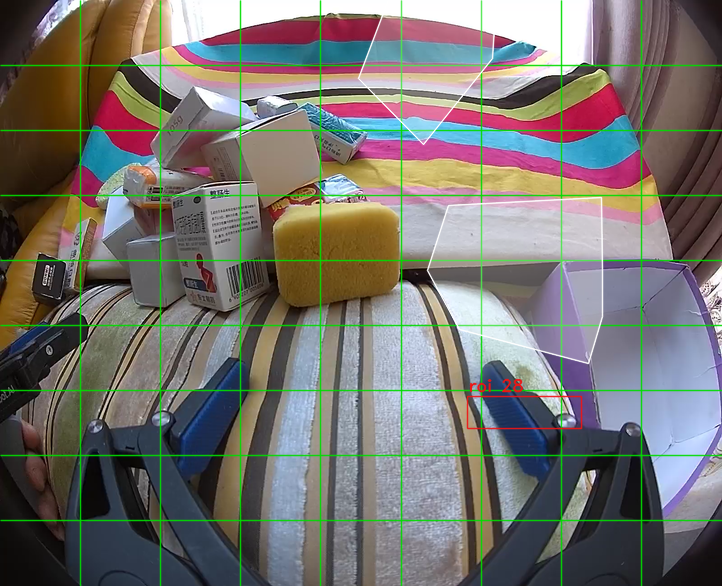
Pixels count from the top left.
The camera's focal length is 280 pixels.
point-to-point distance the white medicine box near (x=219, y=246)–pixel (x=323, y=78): 49.2 cm.
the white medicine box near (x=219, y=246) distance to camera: 12.9 cm.
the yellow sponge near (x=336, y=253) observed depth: 14.1 cm.
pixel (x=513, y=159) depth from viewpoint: 26.3 cm.
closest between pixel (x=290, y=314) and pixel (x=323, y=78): Pixel (x=290, y=314).
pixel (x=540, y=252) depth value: 18.5 cm.
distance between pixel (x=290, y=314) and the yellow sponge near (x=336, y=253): 3.9 cm.
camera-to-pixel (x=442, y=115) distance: 32.3 cm.
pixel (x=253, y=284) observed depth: 15.2 cm.
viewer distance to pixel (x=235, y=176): 16.3 cm.
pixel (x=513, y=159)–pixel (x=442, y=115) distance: 12.5 cm.
